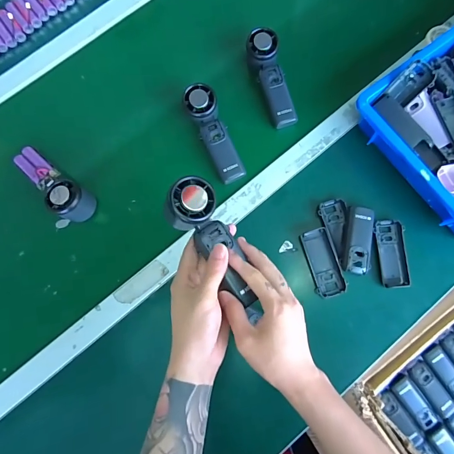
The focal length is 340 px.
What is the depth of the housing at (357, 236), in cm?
53.4
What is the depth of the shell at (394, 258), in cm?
54.6
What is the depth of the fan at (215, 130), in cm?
56.5
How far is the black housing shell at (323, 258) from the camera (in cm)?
53.6
